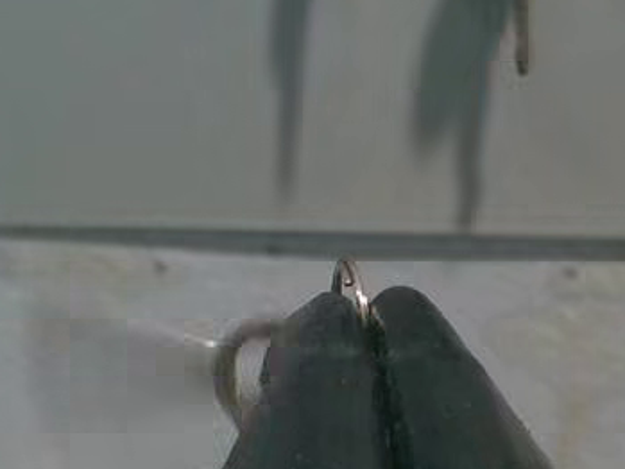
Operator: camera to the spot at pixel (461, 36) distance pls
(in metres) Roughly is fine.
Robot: The depth is 0.25 meters.
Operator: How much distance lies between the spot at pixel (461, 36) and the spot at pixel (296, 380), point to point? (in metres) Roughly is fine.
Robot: Somewhere around 0.21 meters.
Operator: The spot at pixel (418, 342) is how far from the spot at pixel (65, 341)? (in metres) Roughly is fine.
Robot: My estimate is 0.28 meters.
